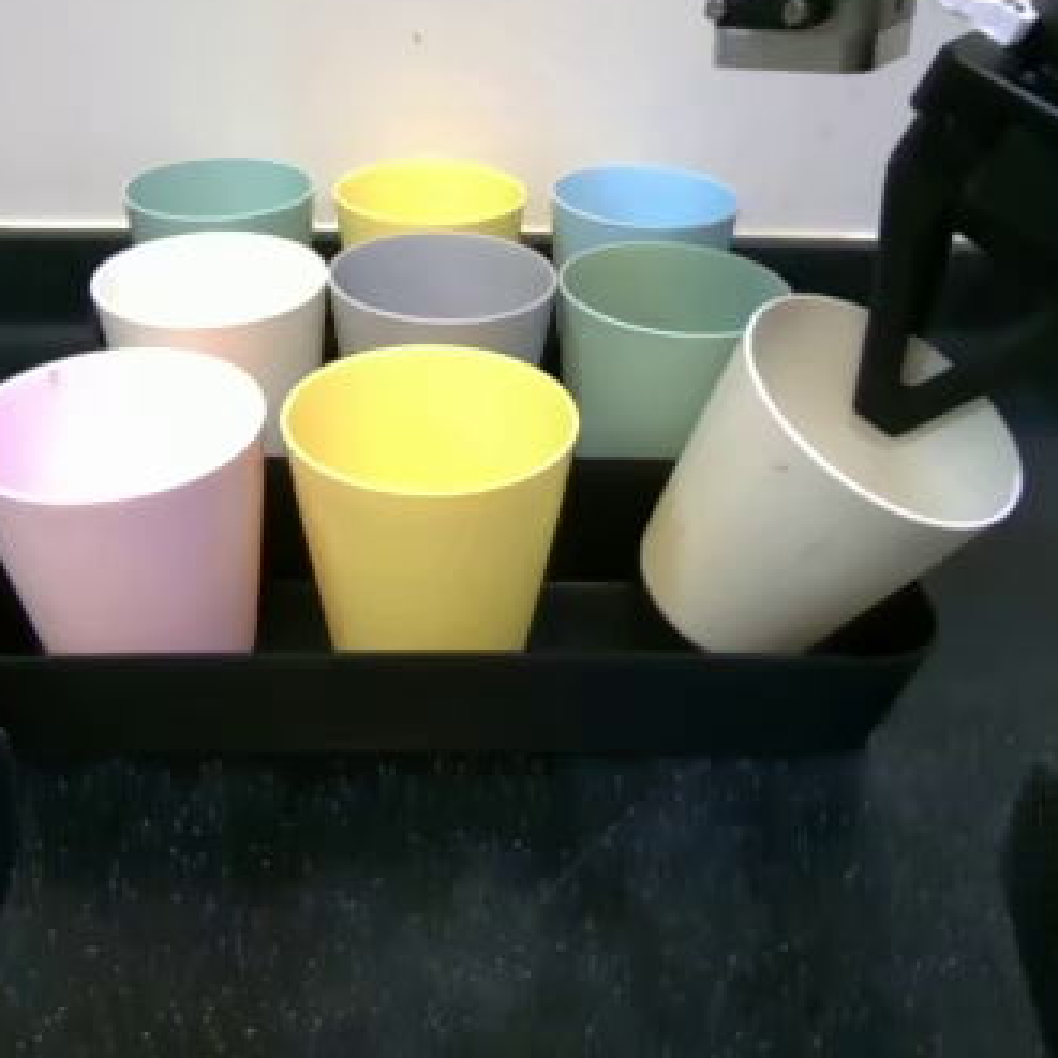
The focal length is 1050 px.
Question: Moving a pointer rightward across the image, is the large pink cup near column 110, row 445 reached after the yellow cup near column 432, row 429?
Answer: No.

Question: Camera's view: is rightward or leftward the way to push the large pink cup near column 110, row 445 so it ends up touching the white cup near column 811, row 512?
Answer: Rightward.

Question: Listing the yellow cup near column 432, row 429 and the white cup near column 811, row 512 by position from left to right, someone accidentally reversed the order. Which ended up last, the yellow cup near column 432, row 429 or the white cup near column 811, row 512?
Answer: The yellow cup.

